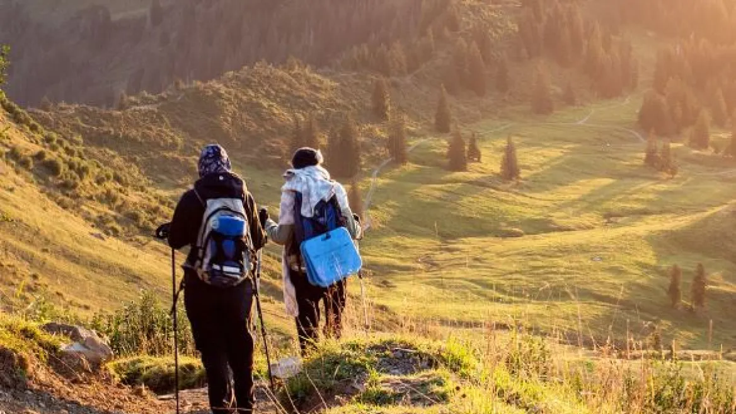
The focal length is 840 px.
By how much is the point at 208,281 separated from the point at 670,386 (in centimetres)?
655

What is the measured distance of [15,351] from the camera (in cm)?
898

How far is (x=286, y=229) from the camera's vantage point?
10367 mm

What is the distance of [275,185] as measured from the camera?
7162 centimetres

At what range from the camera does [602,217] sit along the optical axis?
251 feet

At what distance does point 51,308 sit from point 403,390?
1045 cm

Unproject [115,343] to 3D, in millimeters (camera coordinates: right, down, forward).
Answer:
(-4029, 2172, 13383)

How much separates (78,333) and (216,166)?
3756 millimetres

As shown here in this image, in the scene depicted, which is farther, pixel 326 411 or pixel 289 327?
pixel 289 327

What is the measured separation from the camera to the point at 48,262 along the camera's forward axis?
30.2 m

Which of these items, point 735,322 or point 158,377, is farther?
point 735,322

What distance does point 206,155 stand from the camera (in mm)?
8531

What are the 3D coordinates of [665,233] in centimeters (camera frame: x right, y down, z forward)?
(2404, 212, 6800)

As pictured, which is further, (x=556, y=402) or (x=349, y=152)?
(x=349, y=152)

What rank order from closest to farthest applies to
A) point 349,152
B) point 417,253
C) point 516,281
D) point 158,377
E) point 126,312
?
point 158,377 → point 126,312 → point 516,281 → point 417,253 → point 349,152

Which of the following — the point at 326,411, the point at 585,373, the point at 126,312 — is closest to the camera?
the point at 326,411

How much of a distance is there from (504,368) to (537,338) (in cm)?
250

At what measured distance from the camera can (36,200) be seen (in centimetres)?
3738

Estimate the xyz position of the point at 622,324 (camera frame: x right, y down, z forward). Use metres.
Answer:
(15.01, 6.94, 49.62)

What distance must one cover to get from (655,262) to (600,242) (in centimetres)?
460

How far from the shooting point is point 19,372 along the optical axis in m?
8.88

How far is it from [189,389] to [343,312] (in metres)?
2.33

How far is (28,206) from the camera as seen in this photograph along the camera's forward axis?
34719 millimetres
